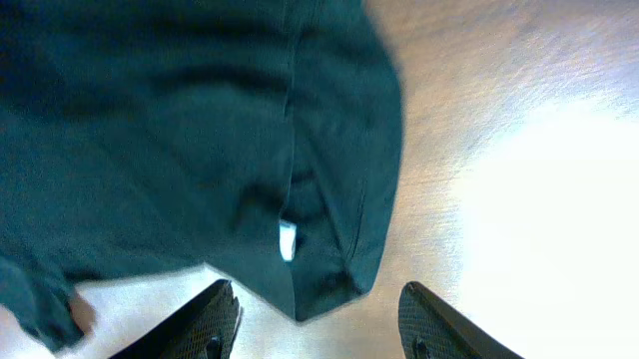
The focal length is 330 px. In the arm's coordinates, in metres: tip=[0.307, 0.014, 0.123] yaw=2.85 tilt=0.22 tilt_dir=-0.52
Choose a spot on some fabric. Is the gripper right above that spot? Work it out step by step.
Fabric: at (201, 113)
Spot straight below the gripper: (360, 159)
Error right in the picture: about -0.111 m
Error up in the picture: about 0.026 m
Picture right, in the arm's axes = (cos(yaw), sin(yaw)) = (cos(2.85), sin(2.85)) = (-0.958, 0.287)
Picture up, in the arm's axes = (-sin(yaw), cos(yaw)) = (-0.287, -0.958)
Move = error right * picture right + error up * picture up = -0.111 * (-0.958, 0.287) + 0.026 * (-0.287, -0.958) = (0.099, -0.057) m
Goal = tip + move = (0.307, 0.014) + (0.099, -0.057) = (0.406, -0.043) m
Distance to move = sqrt(0.099^2 + (-0.057)^2) = 0.114 m
Lined up (within 0.02 m)? 0.114 >= 0.02, so no
